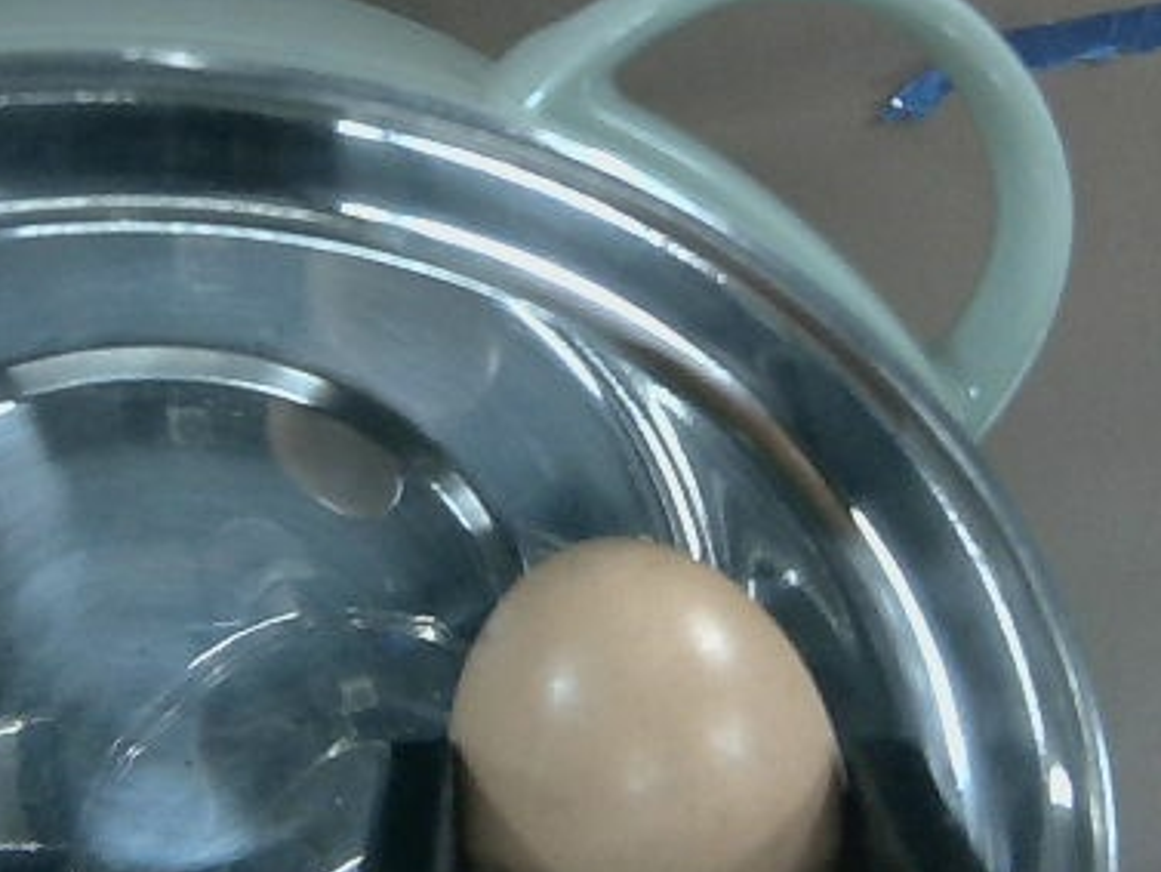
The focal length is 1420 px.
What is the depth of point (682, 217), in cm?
15.1
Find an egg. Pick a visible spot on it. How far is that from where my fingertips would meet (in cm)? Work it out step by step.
Where the fingertips would meet: at (648, 833), depth ≈ 16.0 cm
Egg: at (642, 734), depth ≈ 14.4 cm
Ahead = object depth - fingertip depth = 14.4 - 16.0 = -1.6 cm
Right of the fingertips ≈ -0.2 cm
Down from the fingertips ≈ -1.6 cm
Distance = √(ahead² + right² + down²) = √((-1.6)² + (-0.2)² + (-1.6)²) = 2.3 cm
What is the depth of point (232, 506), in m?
0.266
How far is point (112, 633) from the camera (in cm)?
26.8
